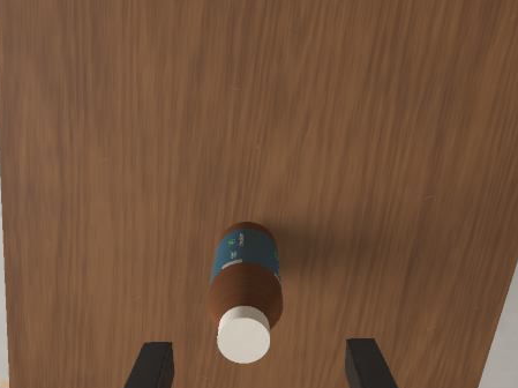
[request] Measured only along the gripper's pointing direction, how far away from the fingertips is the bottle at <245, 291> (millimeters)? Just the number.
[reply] 100
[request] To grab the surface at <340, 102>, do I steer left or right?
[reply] right
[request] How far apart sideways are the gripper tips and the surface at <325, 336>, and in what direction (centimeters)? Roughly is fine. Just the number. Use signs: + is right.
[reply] 6
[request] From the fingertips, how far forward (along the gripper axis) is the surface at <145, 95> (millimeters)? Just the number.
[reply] 207
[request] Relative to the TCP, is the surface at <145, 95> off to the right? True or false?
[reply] False
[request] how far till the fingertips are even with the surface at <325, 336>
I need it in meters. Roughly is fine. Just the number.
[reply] 0.20
